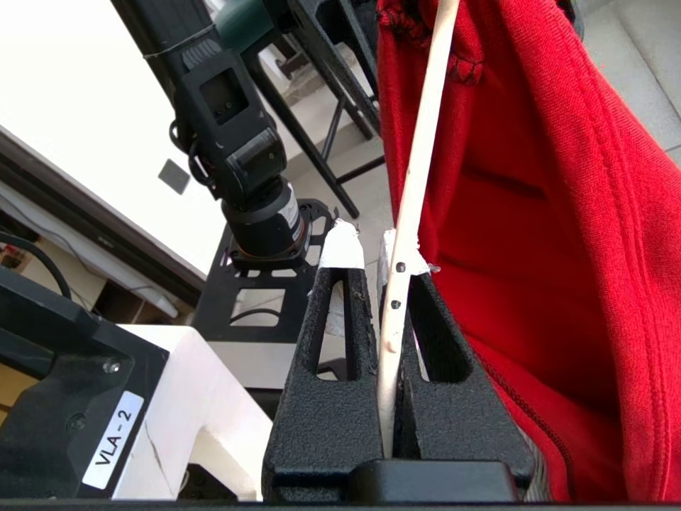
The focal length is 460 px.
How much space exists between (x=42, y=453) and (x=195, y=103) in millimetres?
289

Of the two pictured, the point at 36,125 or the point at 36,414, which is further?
the point at 36,125

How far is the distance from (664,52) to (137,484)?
4.069 ft

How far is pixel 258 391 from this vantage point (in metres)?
0.464

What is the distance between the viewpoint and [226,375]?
295 mm

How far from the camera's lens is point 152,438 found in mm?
216

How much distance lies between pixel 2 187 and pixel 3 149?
11.2cm

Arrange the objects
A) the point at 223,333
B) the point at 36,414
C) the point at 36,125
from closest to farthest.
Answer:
the point at 36,414 → the point at 223,333 → the point at 36,125

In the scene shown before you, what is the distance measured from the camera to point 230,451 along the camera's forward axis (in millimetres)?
300

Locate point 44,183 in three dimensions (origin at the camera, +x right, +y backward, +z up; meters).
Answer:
(-0.775, -1.173, 0.188)

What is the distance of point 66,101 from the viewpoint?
1.183m

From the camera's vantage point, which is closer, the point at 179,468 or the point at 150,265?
the point at 179,468

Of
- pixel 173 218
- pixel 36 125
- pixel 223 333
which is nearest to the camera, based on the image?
pixel 223 333

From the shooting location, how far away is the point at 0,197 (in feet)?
3.787

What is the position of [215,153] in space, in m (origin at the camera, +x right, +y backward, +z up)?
(-0.120, -0.433, 0.097)

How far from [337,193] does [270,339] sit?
2.860ft

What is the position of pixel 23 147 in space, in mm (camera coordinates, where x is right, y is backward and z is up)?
(-787, -1109, 268)

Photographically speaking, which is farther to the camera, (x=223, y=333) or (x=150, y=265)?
(x=150, y=265)

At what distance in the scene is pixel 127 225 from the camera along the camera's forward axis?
1315mm

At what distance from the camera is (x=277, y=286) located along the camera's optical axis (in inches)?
21.66

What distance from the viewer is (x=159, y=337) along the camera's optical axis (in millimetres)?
242

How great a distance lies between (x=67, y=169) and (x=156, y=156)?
0.274m

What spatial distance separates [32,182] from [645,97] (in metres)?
1.451
